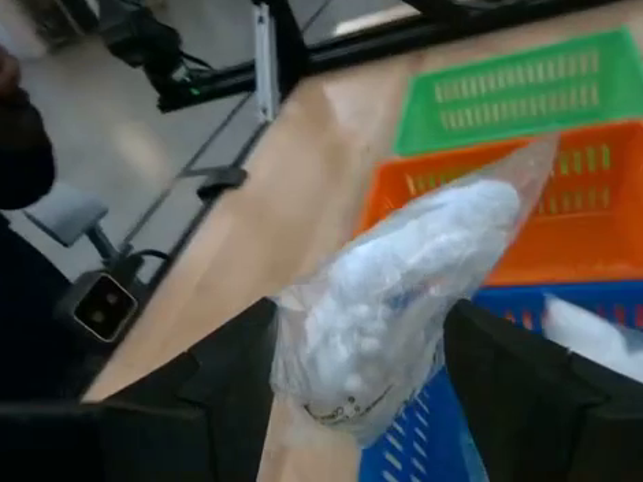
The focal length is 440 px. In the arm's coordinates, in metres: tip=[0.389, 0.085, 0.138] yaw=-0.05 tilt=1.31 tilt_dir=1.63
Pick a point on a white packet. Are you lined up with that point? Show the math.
White packet: at (397, 297)
Where the gripper would land, going straight down: (359, 315)
Gap right in the picture ~ 0.011 m
Gap up in the picture ~ -0.004 m
Picture right, in the arm's axes = (cos(yaw), sin(yaw)) = (cos(-0.05), sin(-0.05)) = (0.999, -0.050)
Picture up, in the arm's axes = (-sin(yaw), cos(yaw)) = (0.050, 0.999)
Move = gap right * picture right + gap up * picture up = 0.011 * (0.999, -0.050) + (-0.004) * (0.050, 0.999) = (0.011, -0.005) m
Target = tip + move = (0.389, 0.085) + (0.011, -0.005) = (0.400, 0.080) m
Length of the move = sqrt(0.011**2 + (-0.005)**2) = 0.012 m
Lined up (within 0.02 m)? 0.012 < 0.02, so yes
